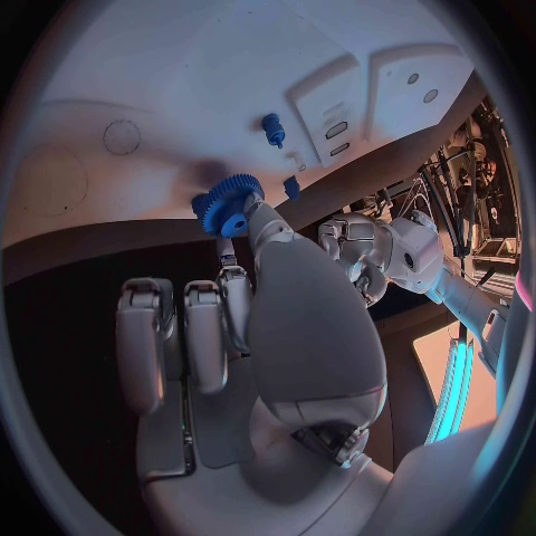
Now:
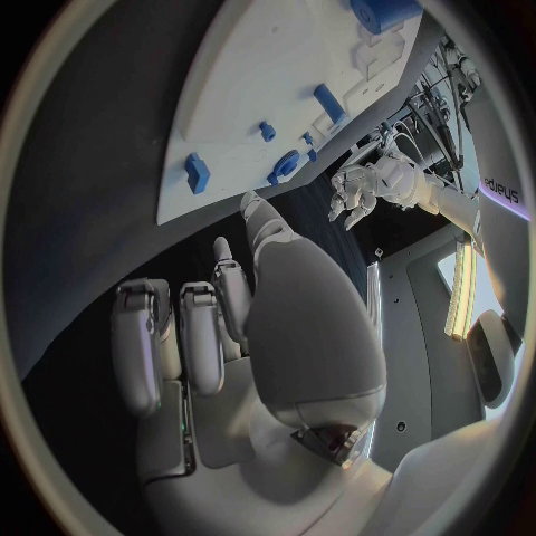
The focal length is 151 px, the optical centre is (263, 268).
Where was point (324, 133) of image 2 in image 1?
[317, 142]
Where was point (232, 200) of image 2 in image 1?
[132, 228]
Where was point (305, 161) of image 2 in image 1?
[280, 198]
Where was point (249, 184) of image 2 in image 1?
[145, 208]
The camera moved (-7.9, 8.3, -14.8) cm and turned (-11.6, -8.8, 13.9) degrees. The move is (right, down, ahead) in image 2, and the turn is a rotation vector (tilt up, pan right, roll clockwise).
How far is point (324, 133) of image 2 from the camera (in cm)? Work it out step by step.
Match in image 1: (317, 142)
Lens distortion: too large to triangulate
Depth by eye ≈ 23.7 cm
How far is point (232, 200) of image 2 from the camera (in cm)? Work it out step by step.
Match in image 1: (132, 228)
Lens distortion: too large to triangulate
Depth by eye ≈ 30.4 cm
